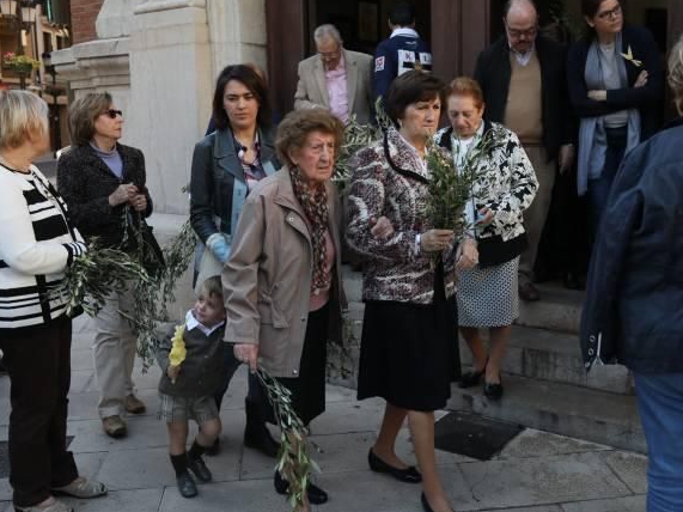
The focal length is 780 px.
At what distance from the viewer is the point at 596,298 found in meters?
2.50

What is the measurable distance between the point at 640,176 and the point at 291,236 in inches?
57.3

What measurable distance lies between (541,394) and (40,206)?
2976 millimetres

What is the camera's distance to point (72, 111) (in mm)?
4611

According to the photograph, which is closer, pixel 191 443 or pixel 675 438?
pixel 675 438

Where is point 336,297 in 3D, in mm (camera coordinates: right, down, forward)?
(-21, 192, 3651)

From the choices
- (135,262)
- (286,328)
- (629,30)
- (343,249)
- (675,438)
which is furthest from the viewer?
(343,249)

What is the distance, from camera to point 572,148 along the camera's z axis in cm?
515

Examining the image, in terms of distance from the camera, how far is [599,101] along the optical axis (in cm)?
480

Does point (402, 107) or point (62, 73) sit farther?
point (62, 73)

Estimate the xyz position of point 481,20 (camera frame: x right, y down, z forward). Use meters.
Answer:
(1.04, -1.75, 5.79)

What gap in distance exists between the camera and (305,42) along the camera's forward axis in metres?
7.02

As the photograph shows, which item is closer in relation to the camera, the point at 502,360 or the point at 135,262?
the point at 135,262

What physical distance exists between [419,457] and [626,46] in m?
2.98

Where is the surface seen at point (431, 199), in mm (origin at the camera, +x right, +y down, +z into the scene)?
(387, -245, 3359)

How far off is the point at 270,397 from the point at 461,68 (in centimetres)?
355

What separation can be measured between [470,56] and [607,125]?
1.39m

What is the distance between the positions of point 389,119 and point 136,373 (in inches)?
131

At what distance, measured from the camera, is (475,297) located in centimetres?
457

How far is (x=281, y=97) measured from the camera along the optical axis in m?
7.22

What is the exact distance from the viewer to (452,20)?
19.5 feet

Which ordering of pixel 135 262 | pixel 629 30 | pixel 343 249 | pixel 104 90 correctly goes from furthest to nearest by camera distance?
1. pixel 104 90
2. pixel 343 249
3. pixel 629 30
4. pixel 135 262

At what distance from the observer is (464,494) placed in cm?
380
